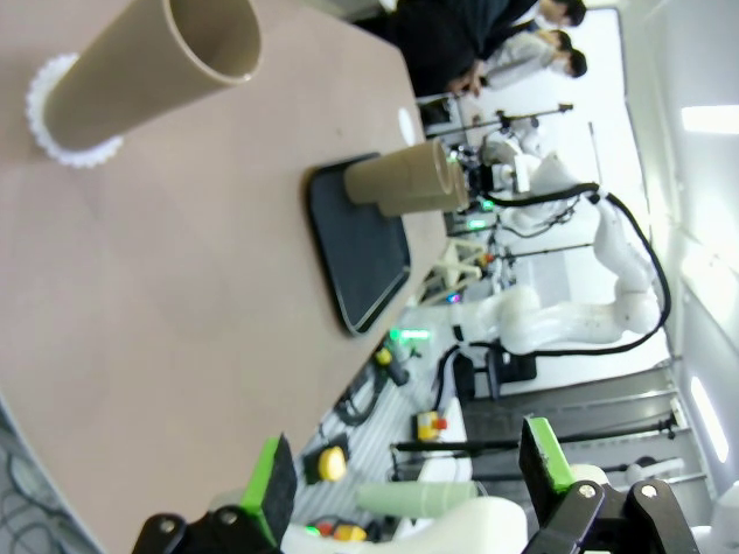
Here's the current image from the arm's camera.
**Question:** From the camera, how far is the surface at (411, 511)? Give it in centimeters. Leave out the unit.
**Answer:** 82.4

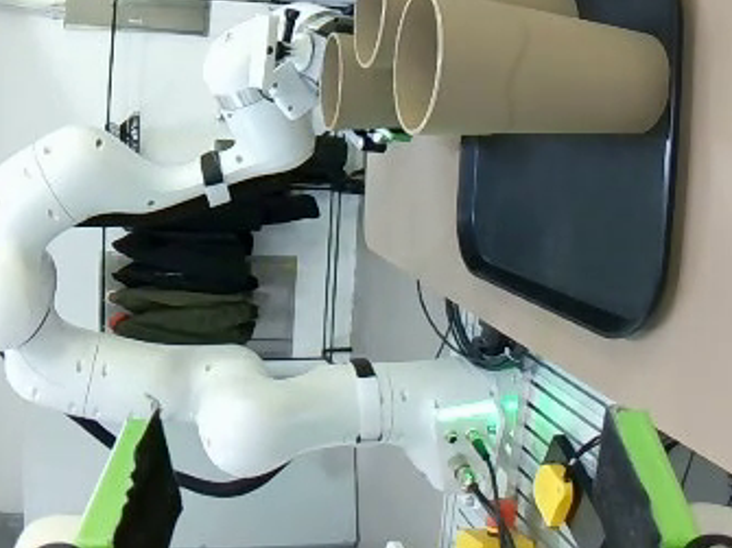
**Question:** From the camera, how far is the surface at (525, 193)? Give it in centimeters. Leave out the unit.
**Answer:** 66.1

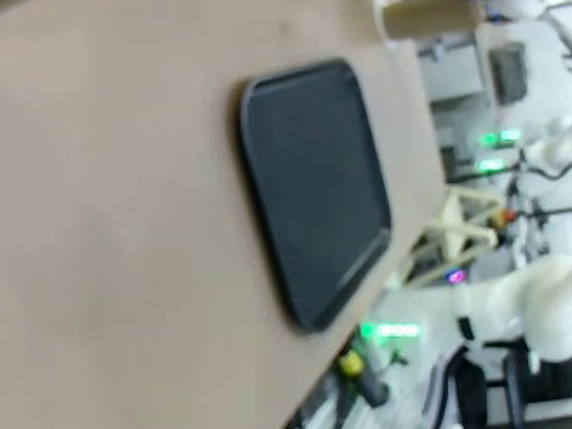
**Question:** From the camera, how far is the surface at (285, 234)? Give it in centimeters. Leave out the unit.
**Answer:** 62.6

